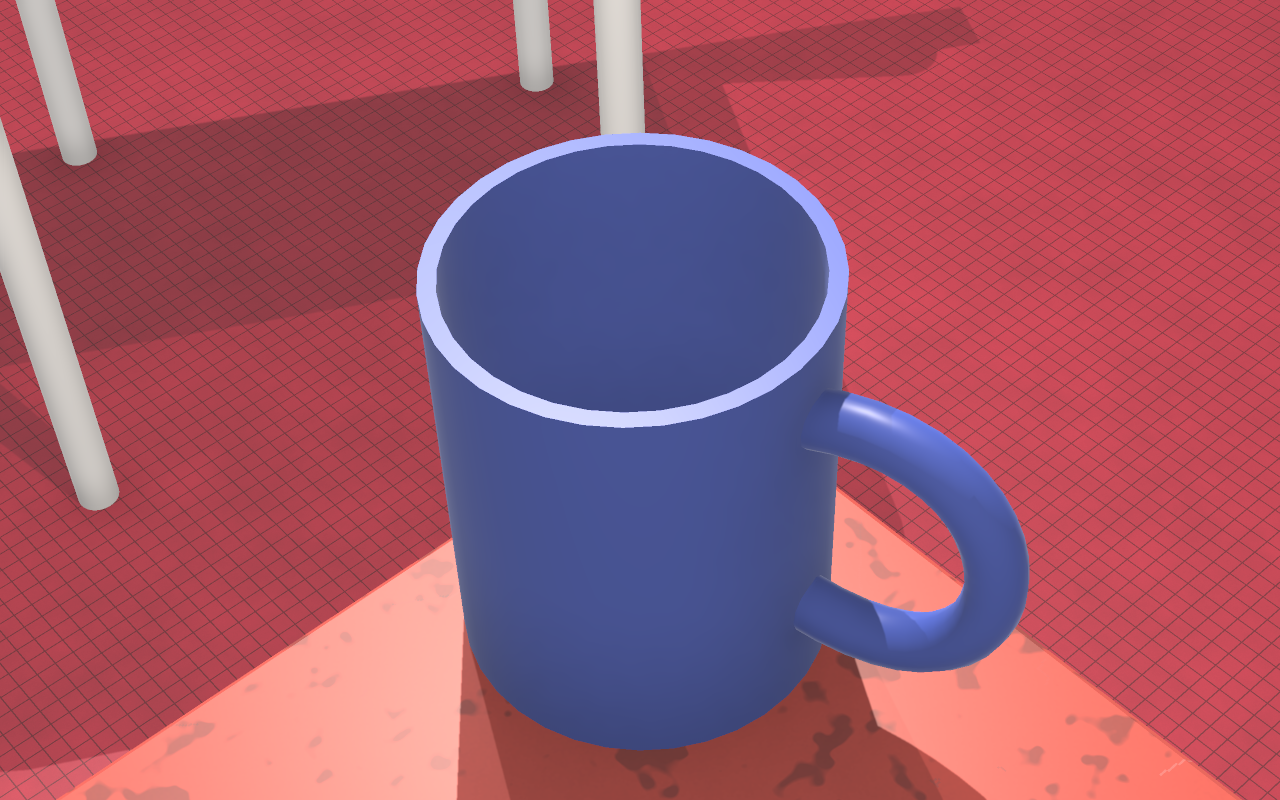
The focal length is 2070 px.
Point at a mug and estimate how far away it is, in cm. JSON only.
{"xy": [683, 508], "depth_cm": 30.9}
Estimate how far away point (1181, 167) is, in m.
1.640
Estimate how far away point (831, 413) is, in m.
0.310
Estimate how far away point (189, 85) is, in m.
1.752
